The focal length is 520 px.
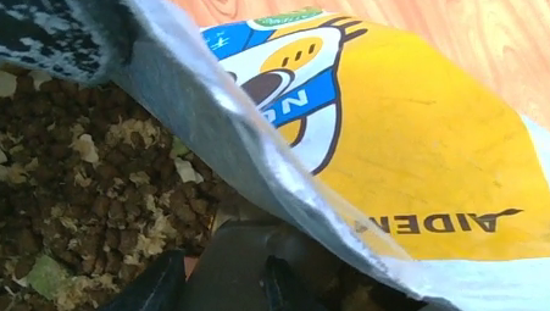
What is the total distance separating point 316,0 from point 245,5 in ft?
0.183

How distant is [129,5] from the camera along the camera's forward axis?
7.1 centimetres

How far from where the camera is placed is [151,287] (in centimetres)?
11.4

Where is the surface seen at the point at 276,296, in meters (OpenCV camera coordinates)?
(0.000, 0.030, 0.109)

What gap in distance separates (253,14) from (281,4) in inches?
0.93

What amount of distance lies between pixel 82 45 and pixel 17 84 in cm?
17.1

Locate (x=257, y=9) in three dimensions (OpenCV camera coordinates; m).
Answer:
(-0.014, -0.114, 0.423)

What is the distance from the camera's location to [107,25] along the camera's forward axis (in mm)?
71

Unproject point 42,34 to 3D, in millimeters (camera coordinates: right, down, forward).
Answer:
(-31, -16, 69)

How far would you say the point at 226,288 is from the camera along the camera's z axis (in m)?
0.121

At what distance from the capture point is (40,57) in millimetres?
73

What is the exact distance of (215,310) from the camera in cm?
11.3

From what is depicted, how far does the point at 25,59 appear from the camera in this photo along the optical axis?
73mm

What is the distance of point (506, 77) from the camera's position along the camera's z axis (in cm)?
39.3

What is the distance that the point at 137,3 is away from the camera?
0.233 feet
